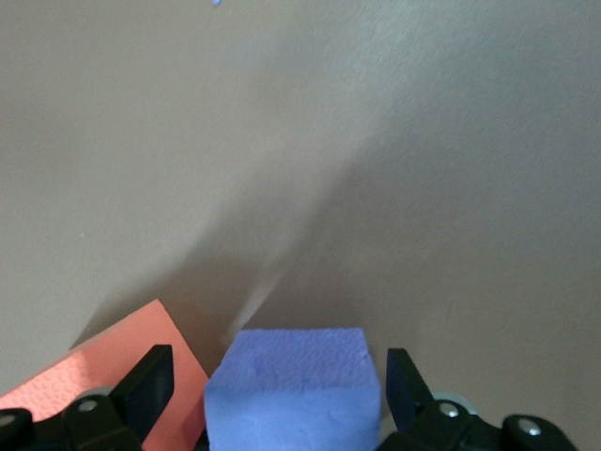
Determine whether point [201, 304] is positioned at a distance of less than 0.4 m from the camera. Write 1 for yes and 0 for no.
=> 1
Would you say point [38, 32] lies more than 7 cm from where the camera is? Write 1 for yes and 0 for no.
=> 1
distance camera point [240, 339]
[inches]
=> I'd say 6.7 in.
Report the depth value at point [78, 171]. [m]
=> Point [78, 171] sits about 0.179 m away.
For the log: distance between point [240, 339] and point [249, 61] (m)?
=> It's about 0.130 m.
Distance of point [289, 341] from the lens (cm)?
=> Its depth is about 16.5 cm.
